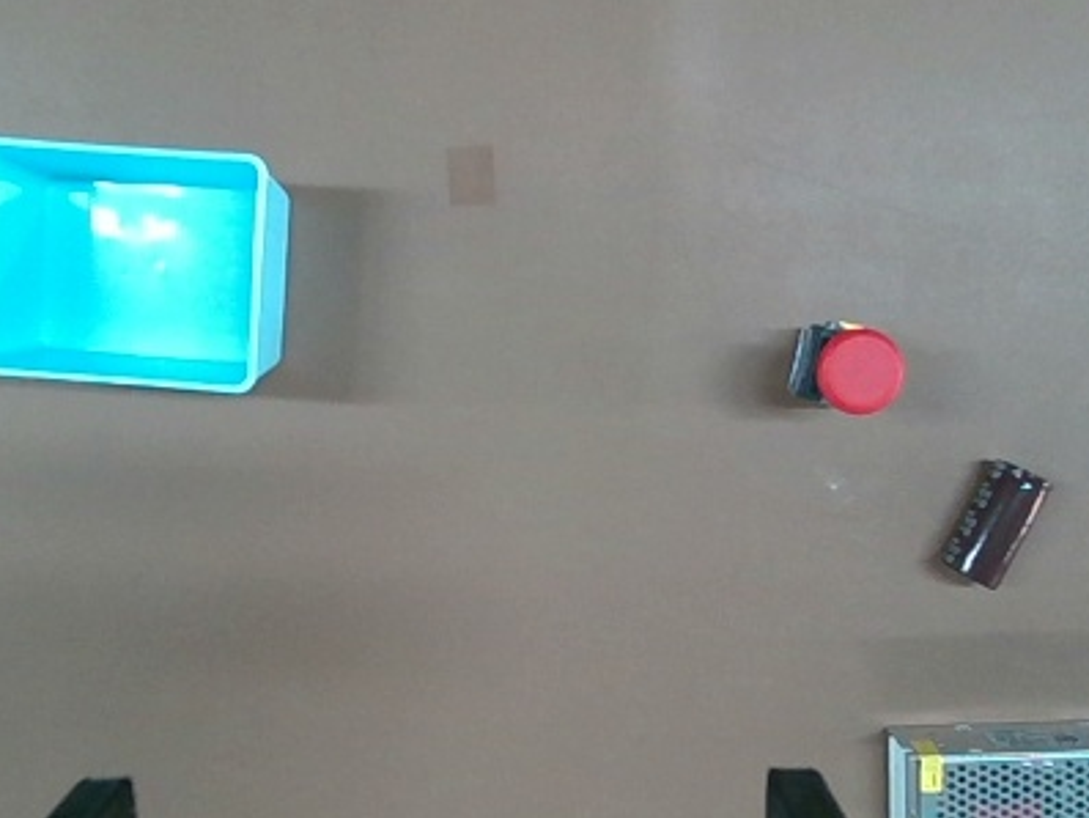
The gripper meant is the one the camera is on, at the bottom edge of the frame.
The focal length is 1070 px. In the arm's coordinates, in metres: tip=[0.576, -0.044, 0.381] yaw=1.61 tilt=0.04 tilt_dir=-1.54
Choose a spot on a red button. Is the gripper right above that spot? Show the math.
Red button: pixel (859, 371)
Spot straight below the gripper: (537, 449)
Gap right in the picture ≈ 0.146 m
Gap up in the picture ≈ 0.043 m
Picture right, in the arm's axes = (cos(yaw), sin(yaw)) = (cos(1.61), sin(1.61)) = (-0.039, 0.999)
Picture up, in the arm's axes = (-sin(yaw), cos(yaw)) = (-0.999, -0.039)
Move = gap right * picture right + gap up * picture up = 0.146 * (-0.039, 0.999) + 0.043 * (-0.999, -0.039) = (-0.049, 0.144) m
New position = tip + move = (0.576, -0.044) + (-0.049, 0.144) = (0.527, 0.100) m
Distance to move = sqrt((-0.049)^2 + 0.144^2) = 0.152 m
Lined up (within 0.02 m)? 0.152 >= 0.02, so no
